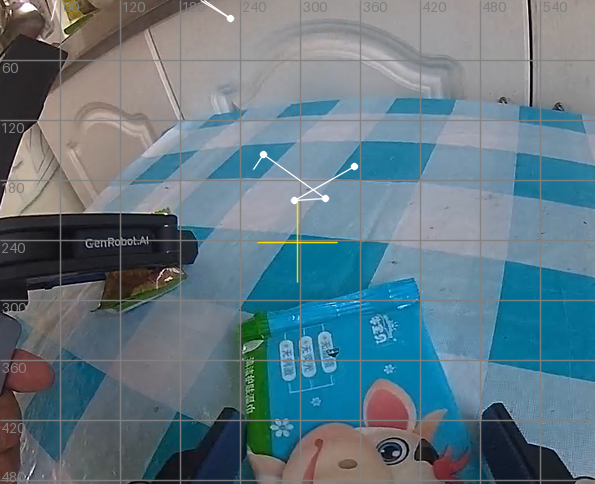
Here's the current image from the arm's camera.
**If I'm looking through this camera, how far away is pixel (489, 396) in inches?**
4 in

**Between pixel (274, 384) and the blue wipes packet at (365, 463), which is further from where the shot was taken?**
pixel (274, 384)

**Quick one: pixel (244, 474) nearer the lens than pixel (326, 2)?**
yes

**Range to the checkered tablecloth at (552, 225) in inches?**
7 in

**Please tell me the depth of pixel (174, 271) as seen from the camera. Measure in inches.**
8 in

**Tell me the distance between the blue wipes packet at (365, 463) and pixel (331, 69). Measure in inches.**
14 in

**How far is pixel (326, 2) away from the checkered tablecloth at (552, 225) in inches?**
11 in

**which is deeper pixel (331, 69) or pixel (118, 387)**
pixel (331, 69)

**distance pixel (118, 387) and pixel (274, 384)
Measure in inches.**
4 in

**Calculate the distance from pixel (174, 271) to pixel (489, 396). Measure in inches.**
7 in

